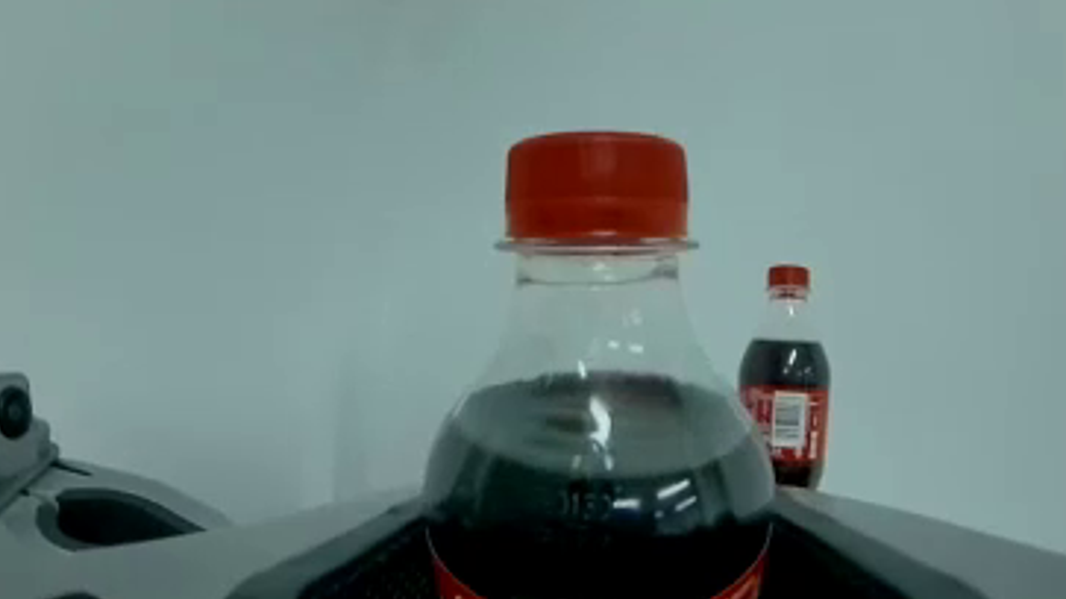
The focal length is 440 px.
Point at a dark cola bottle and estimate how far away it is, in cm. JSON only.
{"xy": [785, 362], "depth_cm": 26.9}
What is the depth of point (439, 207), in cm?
76.6
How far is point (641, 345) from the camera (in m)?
0.077
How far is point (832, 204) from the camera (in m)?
0.457
